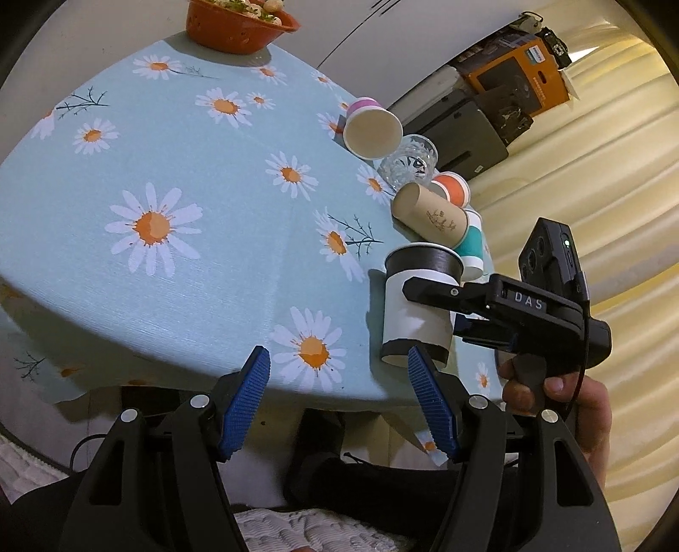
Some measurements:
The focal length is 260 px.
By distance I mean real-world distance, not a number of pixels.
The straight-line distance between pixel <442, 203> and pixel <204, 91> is 29.9 cm.
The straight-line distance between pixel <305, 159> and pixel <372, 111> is 10.8 cm.
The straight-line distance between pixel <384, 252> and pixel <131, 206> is 23.5 cm.
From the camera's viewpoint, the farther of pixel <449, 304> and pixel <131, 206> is pixel <449, 304>.
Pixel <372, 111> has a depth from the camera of 26.0 cm.
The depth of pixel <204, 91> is 18.3 cm.
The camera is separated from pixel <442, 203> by 29.4 cm.
